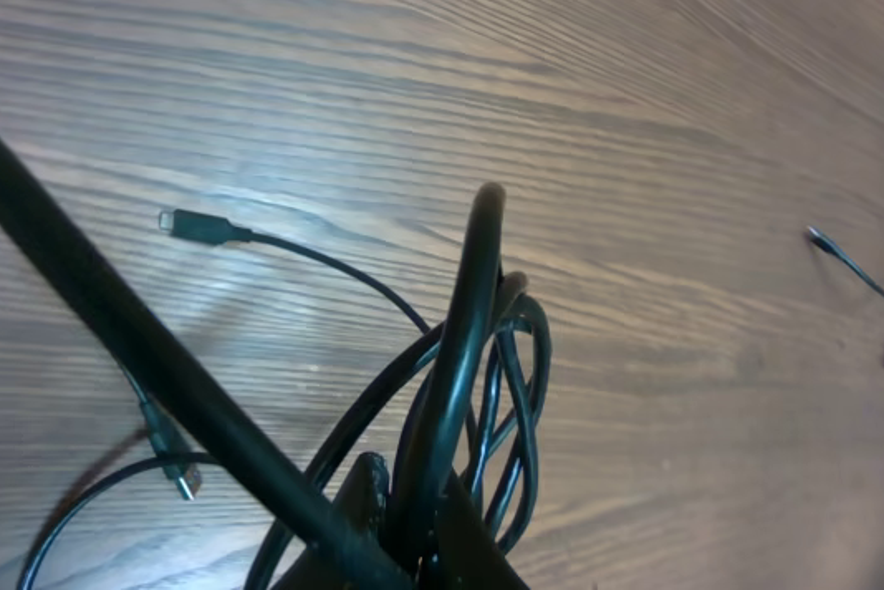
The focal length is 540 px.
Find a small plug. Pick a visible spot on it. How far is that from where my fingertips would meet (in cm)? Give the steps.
Where the fingertips would meet: pixel (408, 483), depth ≈ 9.5 cm
Small plug: pixel (192, 226), depth ≈ 24.9 cm
Ahead = object depth − fingertip depth = 24.9 − 9.5 = 15.4 cm
Right of the fingertips ≈ -10.1 cm
Down from the fingertips ≈ -6.4 cm
Straight-line distance = √(ahead² + right² + down²) = √(15.4² + (-10.1)² + (-6.4)²) = 19.5 cm
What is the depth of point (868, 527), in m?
0.541
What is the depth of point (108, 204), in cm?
23.3
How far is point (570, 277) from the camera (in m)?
0.357
